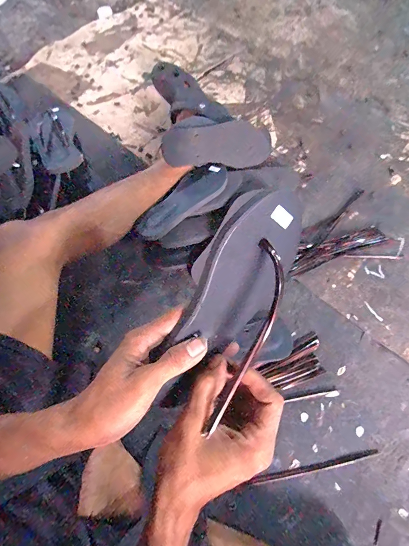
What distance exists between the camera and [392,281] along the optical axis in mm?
613

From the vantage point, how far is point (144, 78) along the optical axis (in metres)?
0.842

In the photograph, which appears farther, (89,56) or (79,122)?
(89,56)

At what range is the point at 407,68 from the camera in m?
0.856

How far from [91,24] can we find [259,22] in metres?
0.479

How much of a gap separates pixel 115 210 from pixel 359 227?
1.587 feet

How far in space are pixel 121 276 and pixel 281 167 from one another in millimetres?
426

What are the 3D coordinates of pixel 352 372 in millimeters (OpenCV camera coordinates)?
(244, 164, 534)

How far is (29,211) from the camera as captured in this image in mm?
573

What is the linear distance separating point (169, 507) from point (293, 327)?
0.368 metres

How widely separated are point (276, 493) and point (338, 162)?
0.653 m

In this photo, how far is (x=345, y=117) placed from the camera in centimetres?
77.3

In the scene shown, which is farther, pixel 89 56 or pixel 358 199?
pixel 89 56

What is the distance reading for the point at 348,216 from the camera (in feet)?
2.209

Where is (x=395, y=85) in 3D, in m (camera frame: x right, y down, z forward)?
(0.487, -0.477, 0.825)

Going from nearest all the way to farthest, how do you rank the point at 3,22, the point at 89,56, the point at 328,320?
the point at 328,320
the point at 89,56
the point at 3,22

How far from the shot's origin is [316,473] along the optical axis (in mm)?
480

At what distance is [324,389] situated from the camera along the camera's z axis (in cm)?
52.3

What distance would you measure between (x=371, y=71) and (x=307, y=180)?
1.317 ft

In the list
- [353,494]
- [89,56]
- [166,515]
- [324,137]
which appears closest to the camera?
[166,515]

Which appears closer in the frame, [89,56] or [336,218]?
[336,218]

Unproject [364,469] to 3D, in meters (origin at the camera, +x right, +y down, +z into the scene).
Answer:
(0.238, 0.293, 0.481)

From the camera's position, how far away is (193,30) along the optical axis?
0.906m
